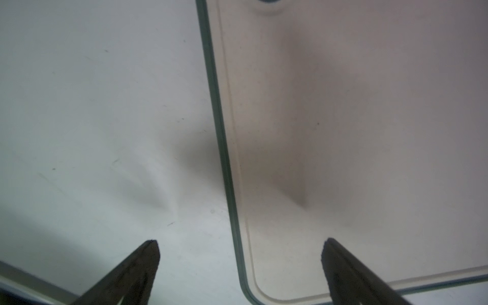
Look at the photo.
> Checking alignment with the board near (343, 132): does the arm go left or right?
right
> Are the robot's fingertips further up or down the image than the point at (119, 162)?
down
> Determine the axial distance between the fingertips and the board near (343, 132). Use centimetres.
4.2
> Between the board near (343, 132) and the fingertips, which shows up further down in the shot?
the fingertips
